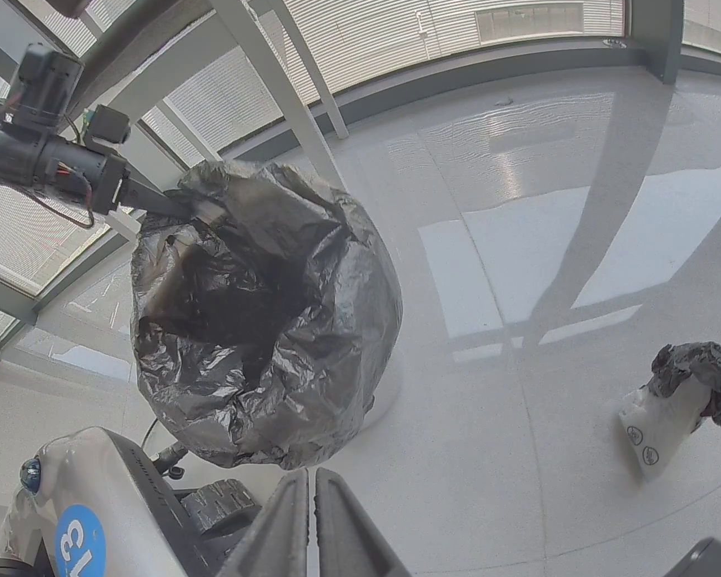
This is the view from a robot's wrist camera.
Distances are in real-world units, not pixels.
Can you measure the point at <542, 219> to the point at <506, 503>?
406 millimeters
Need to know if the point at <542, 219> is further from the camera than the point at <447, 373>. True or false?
True
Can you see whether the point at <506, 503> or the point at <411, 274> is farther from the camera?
The point at <411, 274>
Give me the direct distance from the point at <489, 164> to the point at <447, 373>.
399 millimeters
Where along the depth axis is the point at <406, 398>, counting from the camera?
366 millimeters
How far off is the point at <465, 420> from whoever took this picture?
332 millimeters
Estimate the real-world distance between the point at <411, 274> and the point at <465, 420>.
227 millimeters
